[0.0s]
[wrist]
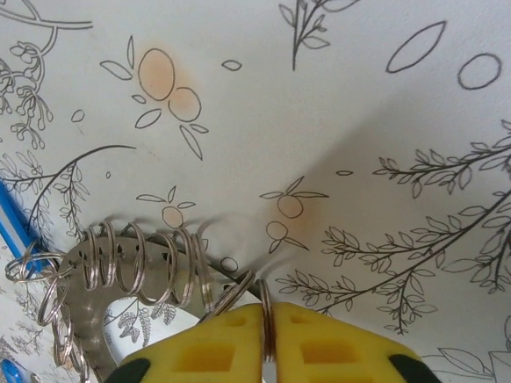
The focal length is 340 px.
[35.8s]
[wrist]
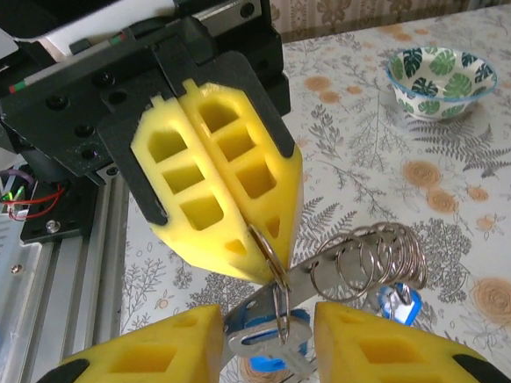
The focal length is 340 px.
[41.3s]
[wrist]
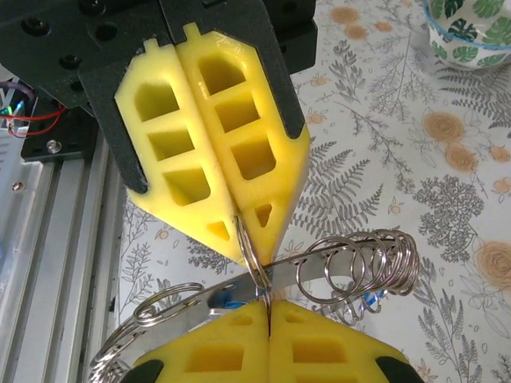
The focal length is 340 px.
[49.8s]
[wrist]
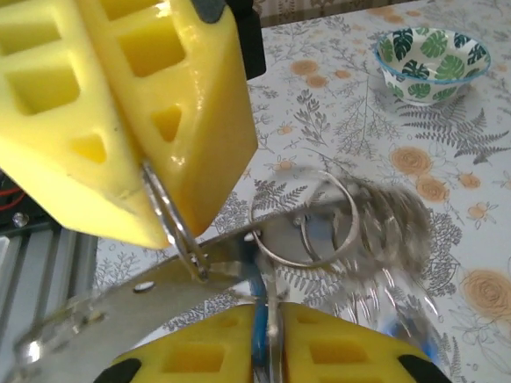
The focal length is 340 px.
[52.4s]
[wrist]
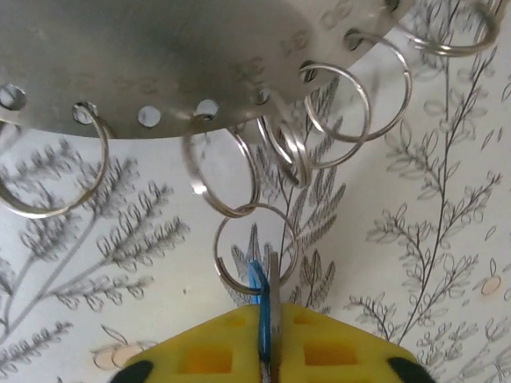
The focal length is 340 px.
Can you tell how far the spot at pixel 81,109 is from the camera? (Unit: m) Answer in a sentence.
The spot at pixel 81,109 has a depth from the camera of 0.068 meters.
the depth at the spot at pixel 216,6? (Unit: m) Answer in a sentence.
The range from the camera to the spot at pixel 216,6 is 0.066 meters.
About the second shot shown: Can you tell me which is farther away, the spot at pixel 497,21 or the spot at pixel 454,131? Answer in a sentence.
Checking the spot at pixel 497,21 against the spot at pixel 454,131, the farther from the camera turns out to be the spot at pixel 497,21.
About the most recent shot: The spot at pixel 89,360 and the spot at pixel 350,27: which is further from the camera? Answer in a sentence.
Comparing the spot at pixel 89,360 with the spot at pixel 350,27, the object at greater depth is the spot at pixel 89,360.
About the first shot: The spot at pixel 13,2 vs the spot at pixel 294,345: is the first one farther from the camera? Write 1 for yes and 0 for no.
1
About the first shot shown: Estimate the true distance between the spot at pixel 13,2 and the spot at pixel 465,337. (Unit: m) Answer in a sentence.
Going straight from the spot at pixel 13,2 to the spot at pixel 465,337 covers 0.147 meters.
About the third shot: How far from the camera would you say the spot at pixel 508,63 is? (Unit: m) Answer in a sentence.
The distance between the lens and the spot at pixel 508,63 is 0.388 meters.
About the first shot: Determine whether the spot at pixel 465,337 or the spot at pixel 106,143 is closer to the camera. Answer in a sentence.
When the spot at pixel 465,337 and the spot at pixel 106,143 are compared by distance to the camera, the closer is the spot at pixel 465,337.
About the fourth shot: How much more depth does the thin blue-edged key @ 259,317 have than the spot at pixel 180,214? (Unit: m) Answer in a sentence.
Behind the spot at pixel 180,214, at a greater camera distance, sits the thin blue-edged key @ 259,317, by 0.023 meters.
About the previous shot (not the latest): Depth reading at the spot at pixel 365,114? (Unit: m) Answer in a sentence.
In camera coordinates, the spot at pixel 365,114 has a depth of 0.405 meters.
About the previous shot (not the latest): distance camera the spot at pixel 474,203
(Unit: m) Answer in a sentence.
Seen from the camera, the spot at pixel 474,203 lies at a depth of 0.309 meters.
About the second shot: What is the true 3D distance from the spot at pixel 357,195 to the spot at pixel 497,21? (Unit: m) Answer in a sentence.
Between the spot at pixel 357,195 and the spot at pixel 497,21, the distance is 0.492 meters.
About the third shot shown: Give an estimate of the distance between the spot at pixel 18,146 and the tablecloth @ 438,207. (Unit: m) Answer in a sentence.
The spot at pixel 18,146 and the tablecloth @ 438,207 sit about 0.418 meters from each other.
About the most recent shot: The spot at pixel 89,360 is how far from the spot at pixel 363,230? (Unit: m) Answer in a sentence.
As the crow flies, the spot at pixel 363,230 to the spot at pixel 89,360 is 0.086 meters.
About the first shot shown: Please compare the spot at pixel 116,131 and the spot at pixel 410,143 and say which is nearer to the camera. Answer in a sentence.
Comparing the spot at pixel 116,131 and the spot at pixel 410,143, the smaller distance from the camera belongs to the spot at pixel 410,143.
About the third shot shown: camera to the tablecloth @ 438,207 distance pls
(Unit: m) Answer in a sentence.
The range from the camera to the tablecloth @ 438,207 is 0.296 meters.
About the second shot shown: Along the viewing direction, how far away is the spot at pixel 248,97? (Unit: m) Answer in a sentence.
Measured from the camera, the spot at pixel 248,97 is 0.109 meters away.
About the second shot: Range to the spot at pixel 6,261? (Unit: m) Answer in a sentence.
The spot at pixel 6,261 lies at roughly 0.347 meters from the camera.
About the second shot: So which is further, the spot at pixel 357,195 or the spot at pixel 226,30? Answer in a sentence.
Of the spot at pixel 357,195 and the spot at pixel 226,30, the one sitting further away is the spot at pixel 357,195.
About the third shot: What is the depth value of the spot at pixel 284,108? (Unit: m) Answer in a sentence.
The spot at pixel 284,108 lies at roughly 0.089 meters from the camera.
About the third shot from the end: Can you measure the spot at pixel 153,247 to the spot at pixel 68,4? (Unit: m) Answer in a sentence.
As the crow flies, the spot at pixel 153,247 to the spot at pixel 68,4 is 0.227 meters.
